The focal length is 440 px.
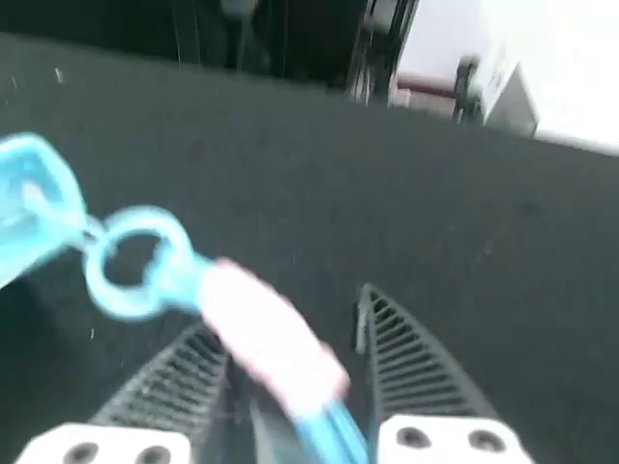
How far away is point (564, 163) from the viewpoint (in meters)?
0.378

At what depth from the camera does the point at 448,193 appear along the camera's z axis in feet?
1.129

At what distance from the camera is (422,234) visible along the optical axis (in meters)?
0.316

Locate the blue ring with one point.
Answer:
(126, 275)

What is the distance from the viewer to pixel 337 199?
33.0cm

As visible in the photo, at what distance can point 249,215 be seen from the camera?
31.3cm

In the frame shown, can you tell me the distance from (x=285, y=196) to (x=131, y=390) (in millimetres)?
247

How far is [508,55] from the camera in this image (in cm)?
143.2

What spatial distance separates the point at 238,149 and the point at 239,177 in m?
0.032

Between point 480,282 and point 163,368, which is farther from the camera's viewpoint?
point 480,282

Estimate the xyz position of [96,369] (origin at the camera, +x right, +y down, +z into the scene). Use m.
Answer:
(-0.112, 0.077, 0.237)

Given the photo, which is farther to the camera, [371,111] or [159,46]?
[159,46]

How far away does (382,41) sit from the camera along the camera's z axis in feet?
5.854

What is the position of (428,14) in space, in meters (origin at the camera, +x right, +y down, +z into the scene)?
(0.454, -0.770, 1.601)

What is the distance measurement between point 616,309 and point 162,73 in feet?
1.343

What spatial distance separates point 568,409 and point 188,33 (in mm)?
692

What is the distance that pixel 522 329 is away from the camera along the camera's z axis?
0.276m

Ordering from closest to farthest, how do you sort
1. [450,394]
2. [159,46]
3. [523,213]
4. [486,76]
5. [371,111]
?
[450,394] < [523,213] < [371,111] < [159,46] < [486,76]
